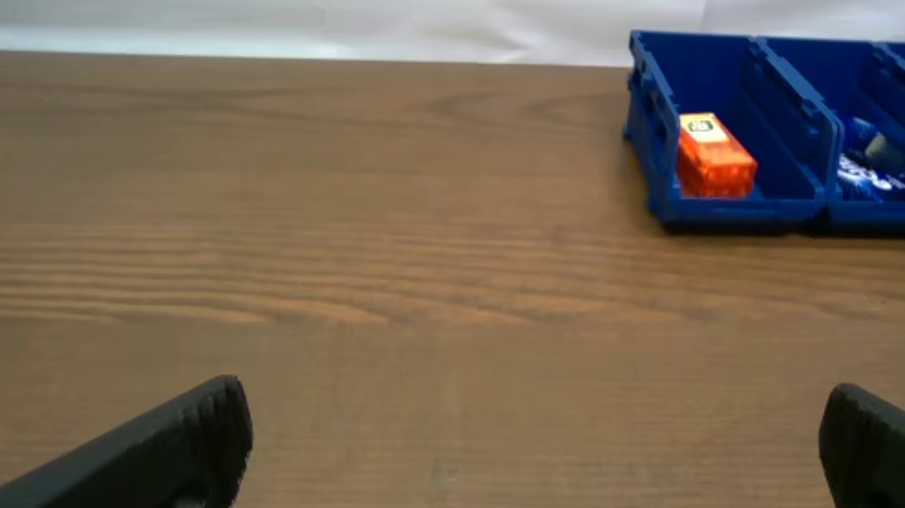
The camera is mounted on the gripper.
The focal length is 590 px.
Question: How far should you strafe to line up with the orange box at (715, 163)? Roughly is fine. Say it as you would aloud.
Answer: right: four inches

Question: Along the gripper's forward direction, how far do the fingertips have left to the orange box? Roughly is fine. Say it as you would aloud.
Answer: eleven inches

